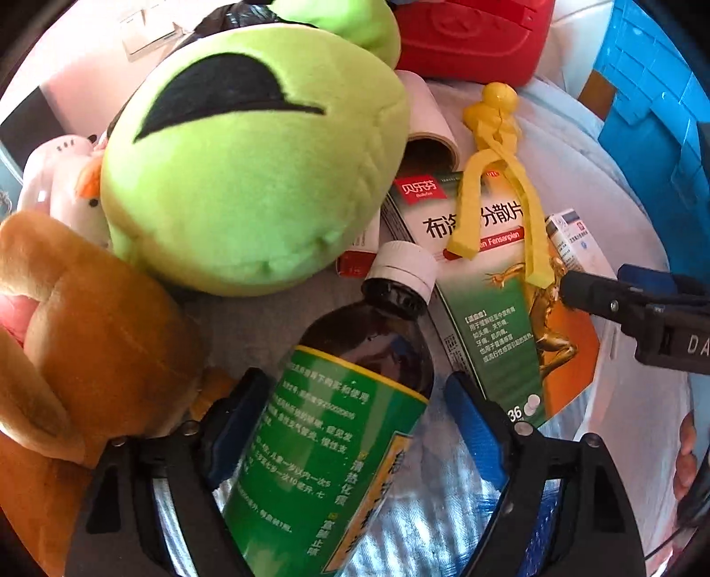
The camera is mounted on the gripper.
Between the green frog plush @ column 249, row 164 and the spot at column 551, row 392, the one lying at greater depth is the spot at column 551, row 392.
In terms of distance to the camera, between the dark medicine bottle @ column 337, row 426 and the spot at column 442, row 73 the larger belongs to the spot at column 442, row 73.
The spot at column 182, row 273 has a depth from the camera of 0.066 meters.
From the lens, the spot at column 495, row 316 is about 0.105 meters away.
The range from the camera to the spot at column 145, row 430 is 0.060 meters.
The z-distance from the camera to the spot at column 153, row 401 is 0.062 meters.
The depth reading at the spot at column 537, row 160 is 0.168 meters.
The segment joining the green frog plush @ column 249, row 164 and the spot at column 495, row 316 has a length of 0.105 meters.
